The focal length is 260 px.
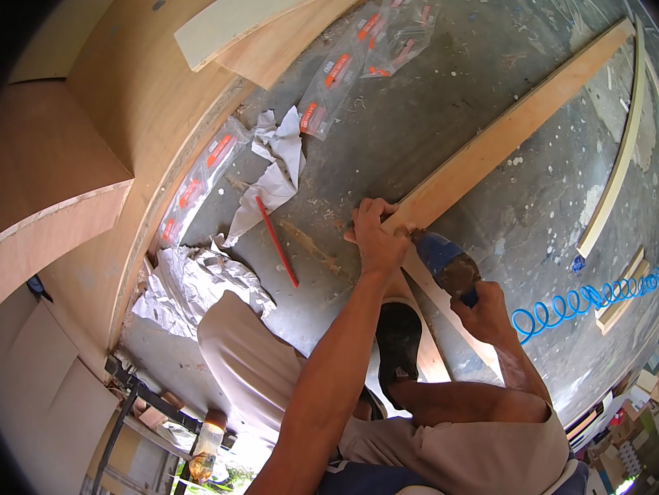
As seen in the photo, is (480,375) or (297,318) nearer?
(297,318)

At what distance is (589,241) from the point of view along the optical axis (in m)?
0.430

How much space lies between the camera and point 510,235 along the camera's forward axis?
0.456m

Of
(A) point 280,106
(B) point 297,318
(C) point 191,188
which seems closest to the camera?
(A) point 280,106

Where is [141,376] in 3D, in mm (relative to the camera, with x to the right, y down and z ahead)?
(-747, 477, 693)

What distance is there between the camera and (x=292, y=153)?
0.399 m

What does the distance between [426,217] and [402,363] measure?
284 mm

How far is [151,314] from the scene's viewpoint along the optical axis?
0.572m

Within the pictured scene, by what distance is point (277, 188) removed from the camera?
43.3 centimetres

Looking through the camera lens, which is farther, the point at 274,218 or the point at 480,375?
the point at 480,375

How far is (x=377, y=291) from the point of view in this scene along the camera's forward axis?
35.9cm

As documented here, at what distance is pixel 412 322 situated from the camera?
19.43 inches

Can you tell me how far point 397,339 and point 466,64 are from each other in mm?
568

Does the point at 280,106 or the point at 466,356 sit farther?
the point at 466,356

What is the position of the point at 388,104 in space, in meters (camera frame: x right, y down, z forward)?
(0.096, -0.250, 0.384)

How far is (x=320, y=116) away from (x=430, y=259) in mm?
291

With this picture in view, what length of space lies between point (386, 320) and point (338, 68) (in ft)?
1.604

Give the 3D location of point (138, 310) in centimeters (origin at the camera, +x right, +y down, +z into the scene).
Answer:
(-55.2, 16.7, 56.4)

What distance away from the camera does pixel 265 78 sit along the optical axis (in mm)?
310

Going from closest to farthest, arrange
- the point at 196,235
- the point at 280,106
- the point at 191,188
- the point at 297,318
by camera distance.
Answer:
the point at 280,106 < the point at 191,188 < the point at 196,235 < the point at 297,318

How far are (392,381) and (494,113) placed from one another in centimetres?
57.0

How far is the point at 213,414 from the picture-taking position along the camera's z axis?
0.712m

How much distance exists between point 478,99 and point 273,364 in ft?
1.882
